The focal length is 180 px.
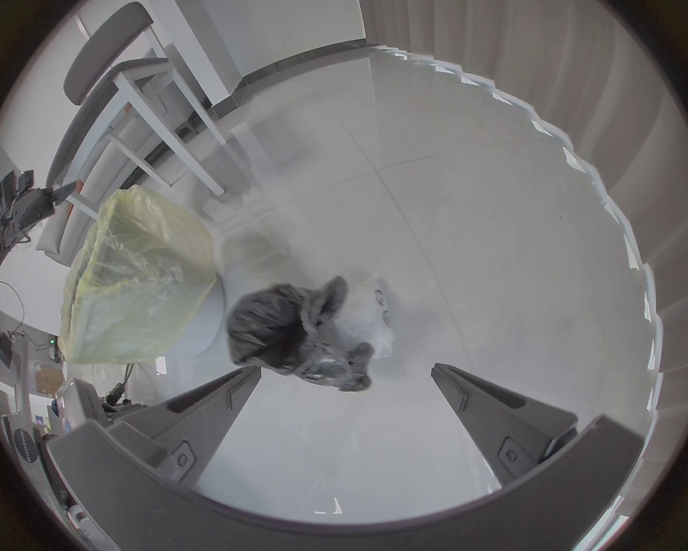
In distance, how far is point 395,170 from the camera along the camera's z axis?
348 millimetres

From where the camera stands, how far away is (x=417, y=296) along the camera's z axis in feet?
0.85

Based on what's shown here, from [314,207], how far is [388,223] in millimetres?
148

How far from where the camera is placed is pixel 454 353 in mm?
223

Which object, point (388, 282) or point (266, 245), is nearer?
point (388, 282)

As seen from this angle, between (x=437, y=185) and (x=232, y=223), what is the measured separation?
1.492 feet

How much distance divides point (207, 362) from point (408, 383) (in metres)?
0.36

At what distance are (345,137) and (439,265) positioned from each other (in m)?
0.41

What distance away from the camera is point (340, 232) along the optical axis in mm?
322

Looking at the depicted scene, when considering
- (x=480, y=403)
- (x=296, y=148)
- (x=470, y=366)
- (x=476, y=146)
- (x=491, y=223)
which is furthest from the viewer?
(x=296, y=148)

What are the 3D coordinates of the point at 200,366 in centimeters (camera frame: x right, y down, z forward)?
(-28.6, 17.9, 29.0)

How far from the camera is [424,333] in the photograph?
9.50 inches

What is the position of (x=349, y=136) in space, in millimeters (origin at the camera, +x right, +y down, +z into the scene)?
(14, -367, 421)

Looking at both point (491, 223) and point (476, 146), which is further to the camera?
point (476, 146)

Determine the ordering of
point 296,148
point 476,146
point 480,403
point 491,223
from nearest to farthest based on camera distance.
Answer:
point 480,403, point 491,223, point 476,146, point 296,148

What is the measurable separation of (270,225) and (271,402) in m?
0.33

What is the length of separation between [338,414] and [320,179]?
433 mm

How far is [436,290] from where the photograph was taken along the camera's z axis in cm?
25.6

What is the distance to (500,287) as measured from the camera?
23.6 centimetres

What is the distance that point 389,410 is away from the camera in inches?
8.47

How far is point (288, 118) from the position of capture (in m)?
0.54

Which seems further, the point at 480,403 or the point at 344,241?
the point at 344,241

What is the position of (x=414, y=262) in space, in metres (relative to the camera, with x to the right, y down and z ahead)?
(0.109, -0.022, 0.278)
